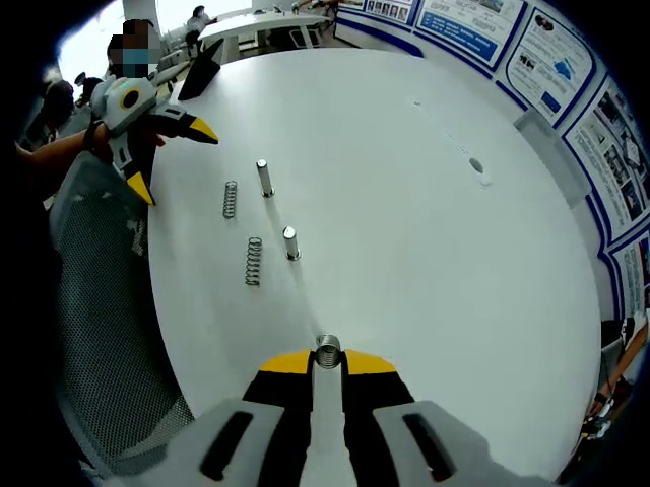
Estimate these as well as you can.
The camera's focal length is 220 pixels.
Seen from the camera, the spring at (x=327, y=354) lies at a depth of 11.3 centimetres.
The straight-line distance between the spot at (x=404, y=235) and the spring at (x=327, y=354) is 19.3 centimetres.
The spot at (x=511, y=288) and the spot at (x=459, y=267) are 12.4 centimetres apart.
